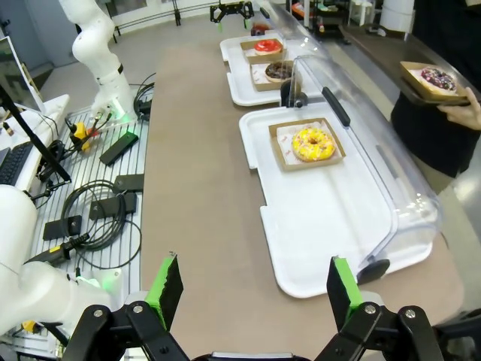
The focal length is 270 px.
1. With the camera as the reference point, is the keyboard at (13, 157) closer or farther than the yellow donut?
farther
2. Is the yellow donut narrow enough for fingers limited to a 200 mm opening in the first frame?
yep
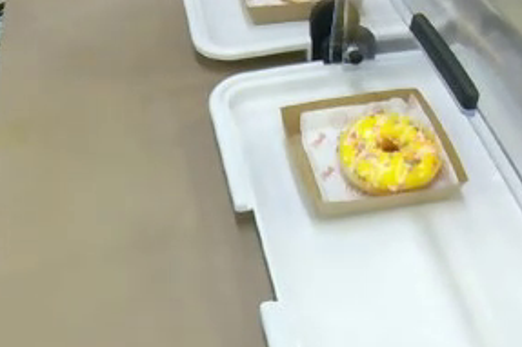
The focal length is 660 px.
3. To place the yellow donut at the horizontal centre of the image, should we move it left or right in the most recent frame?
left
